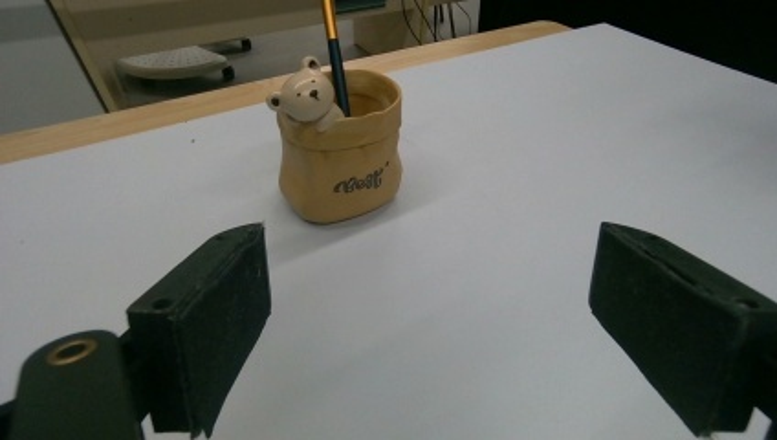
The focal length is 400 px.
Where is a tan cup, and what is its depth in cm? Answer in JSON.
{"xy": [341, 165], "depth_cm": 24.0}
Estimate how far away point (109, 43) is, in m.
1.131
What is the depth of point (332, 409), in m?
0.184
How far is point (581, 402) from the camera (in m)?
0.188
